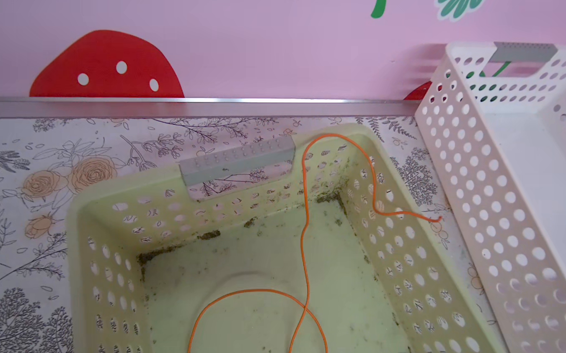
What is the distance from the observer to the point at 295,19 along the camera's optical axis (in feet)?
0.96

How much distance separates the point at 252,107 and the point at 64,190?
0.20m

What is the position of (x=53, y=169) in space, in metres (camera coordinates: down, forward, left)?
(-0.005, 0.272, 0.209)

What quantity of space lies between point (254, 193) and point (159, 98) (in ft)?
0.63

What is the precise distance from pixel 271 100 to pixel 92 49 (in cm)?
18.2

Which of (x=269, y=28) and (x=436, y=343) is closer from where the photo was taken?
(x=436, y=343)

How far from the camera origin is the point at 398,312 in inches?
8.73

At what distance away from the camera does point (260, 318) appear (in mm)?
215

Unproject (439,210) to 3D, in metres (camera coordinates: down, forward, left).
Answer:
(0.035, 0.287, -0.167)

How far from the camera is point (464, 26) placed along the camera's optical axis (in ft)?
1.03

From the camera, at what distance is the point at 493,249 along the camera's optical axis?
0.24 metres

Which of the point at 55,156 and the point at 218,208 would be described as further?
the point at 55,156

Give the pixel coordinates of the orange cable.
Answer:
(303,250)

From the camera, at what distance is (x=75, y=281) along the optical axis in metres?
0.15

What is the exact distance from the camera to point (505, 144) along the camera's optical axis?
1.129 feet

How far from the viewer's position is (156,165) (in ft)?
0.93

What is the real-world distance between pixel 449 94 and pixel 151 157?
0.30 m
